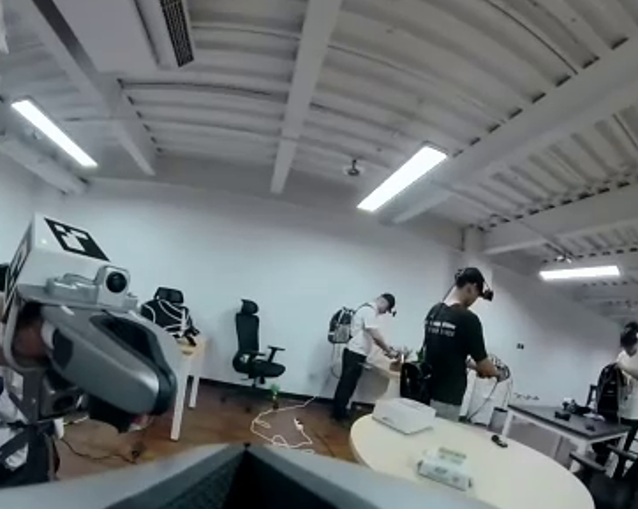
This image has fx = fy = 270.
Kindly provide the distance between point <300, 166> and the small pack seen at <443, 471>. Tell me briefly. -> ~10.1 ft
Need the farther of the small pack seen at <443, 471> and point <295, 192> from the camera. Answer in a sentence. -> Point <295, 192> is the more distant one.
Depth to point <159, 184>, please. Answer in a sentence. -> I'd estimate 9.7 ft.
